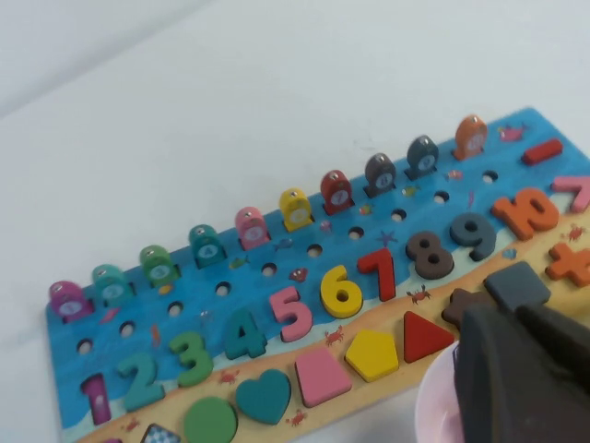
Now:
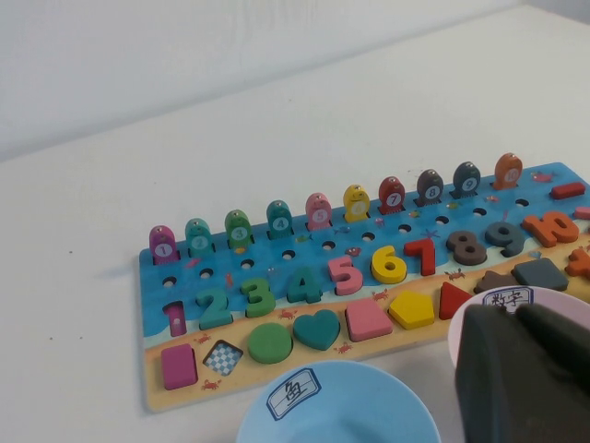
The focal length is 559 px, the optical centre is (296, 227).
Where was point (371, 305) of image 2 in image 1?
[324, 356]
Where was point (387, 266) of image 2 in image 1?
[339, 296]
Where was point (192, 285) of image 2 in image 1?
[112, 348]
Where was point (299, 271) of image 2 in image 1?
[236, 316]
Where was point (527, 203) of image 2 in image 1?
[496, 176]
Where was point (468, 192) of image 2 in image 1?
[426, 171]
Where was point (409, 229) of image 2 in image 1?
[362, 232]
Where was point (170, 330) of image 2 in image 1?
[92, 416]
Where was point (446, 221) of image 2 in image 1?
[404, 215]
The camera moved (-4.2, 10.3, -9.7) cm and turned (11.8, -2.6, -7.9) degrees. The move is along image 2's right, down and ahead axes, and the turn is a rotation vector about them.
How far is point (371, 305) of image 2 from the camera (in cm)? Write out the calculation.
In image 1: (324, 356)
Lens distortion: small
Corrected for the turn = (324, 356) rotated by (-11.8, 2.6, 7.9) degrees = (325, 490)
Parallax in y = 490 - 305 = 185 px
Pixels from centre = 490 - 227 = 263 px
Depth = (focal length * move down - pixels from centre * move ahead) / parallax = (559 * 10.3 - 263 * (-9.7)) / 185 = (5757.7 - (-2551.1)) / 185 = 8308.8 / 185 = 44.9 cm
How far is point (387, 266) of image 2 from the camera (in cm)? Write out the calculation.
In image 1: (339, 296)
Lens distortion: small
Corrected for the turn = (339, 296) rotated by (-11.8, 2.6, 7.9) degrees = (349, 425)
Parallax in y = 425 - 266 = 159 px
Pixels from centre = 425 - 227 = 198 px
Depth = (focal length * move down - pixels from centre * move ahead) / parallax = (559 * 10.3 - 198 * (-9.7)) / 159 = (5757.7 - (-1920.6)) / 159 = 7678.3 / 159 = 48.3 cm
